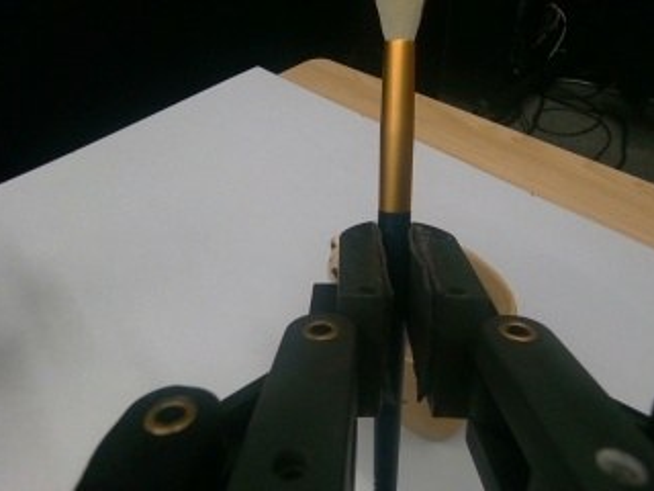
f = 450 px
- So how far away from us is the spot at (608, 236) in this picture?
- Approx. 30.8 centimetres.
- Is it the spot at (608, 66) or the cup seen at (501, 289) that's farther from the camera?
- The spot at (608, 66).
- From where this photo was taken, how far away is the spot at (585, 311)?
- Approx. 26.9 centimetres.
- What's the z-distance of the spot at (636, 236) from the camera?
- Approx. 32.9 centimetres.
